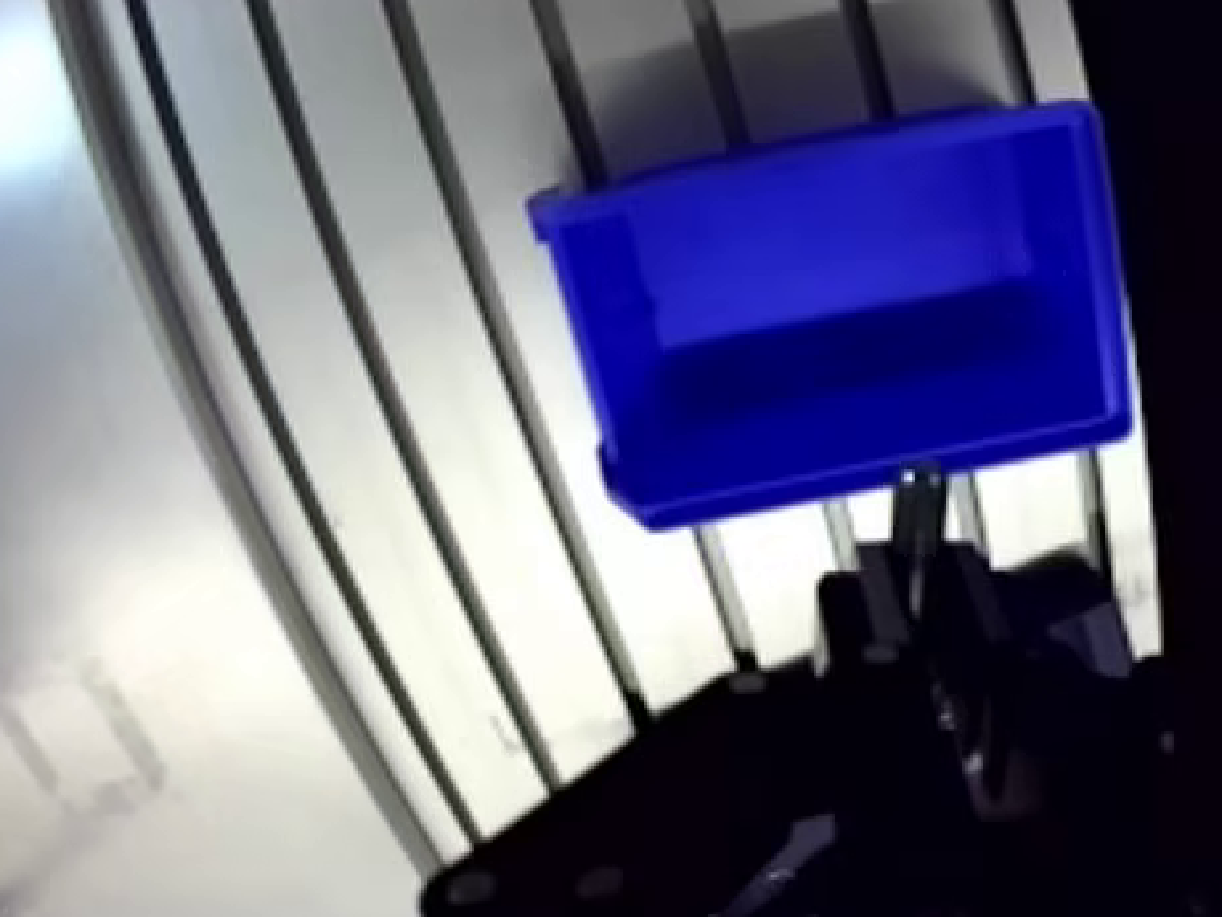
(1) wondering how long the blue bin is
Answer in metres. Leave out the unit.
Solution: 0.168
(2) Find the distance between the blue bin and the camera. Answer in metres. Leave out the unit.
Solution: 0.349
